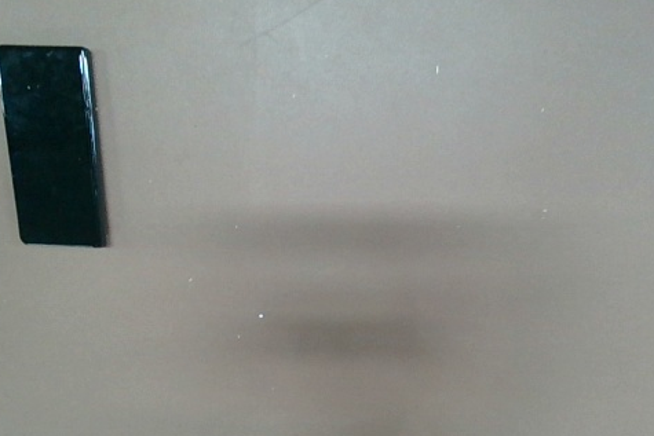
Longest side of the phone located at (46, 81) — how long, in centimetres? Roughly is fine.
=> 16
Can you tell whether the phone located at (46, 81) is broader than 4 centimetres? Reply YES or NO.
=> YES.
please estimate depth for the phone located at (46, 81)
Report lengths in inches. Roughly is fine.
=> 16
